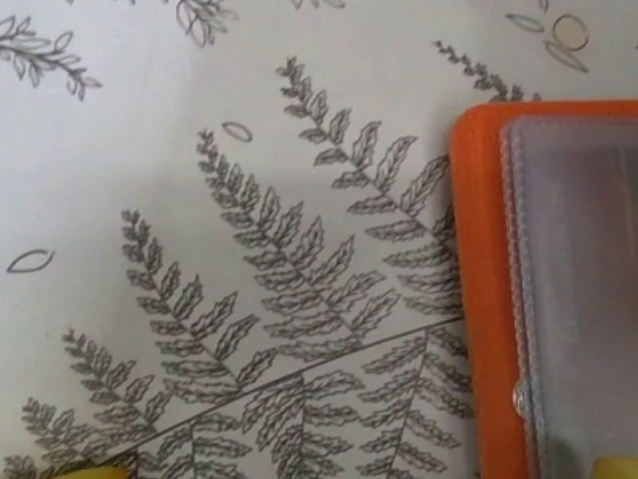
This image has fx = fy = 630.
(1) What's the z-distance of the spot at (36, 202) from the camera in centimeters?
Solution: Around 10.1 cm.
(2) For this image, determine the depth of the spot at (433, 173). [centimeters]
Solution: Around 11.3 cm.
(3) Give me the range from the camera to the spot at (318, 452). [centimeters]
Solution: Around 10.3 cm.
